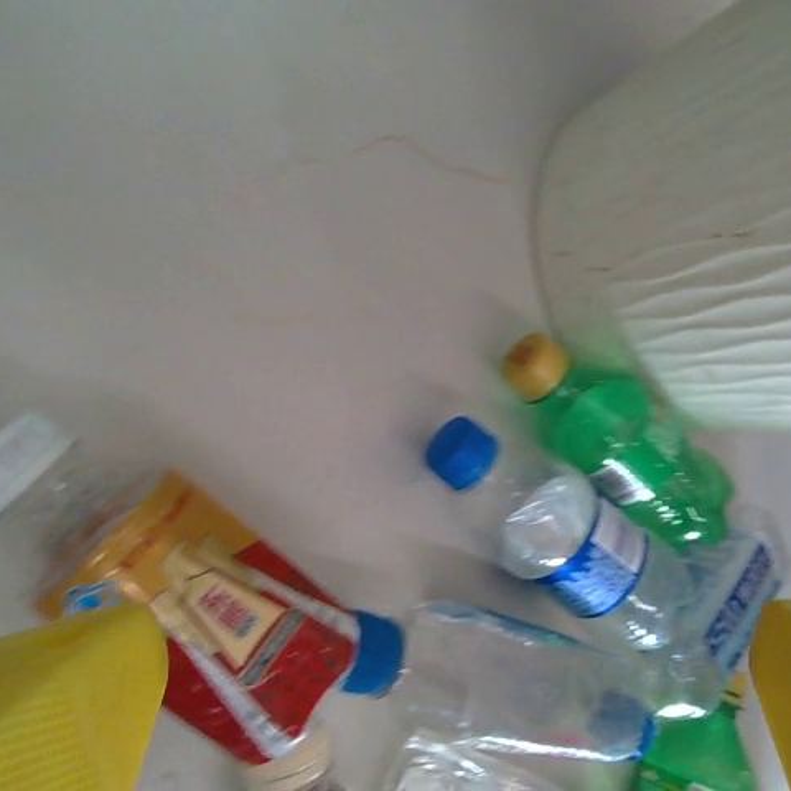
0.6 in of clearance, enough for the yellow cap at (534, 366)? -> no
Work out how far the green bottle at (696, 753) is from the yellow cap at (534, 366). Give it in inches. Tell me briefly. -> Straight line: 9.3 in.
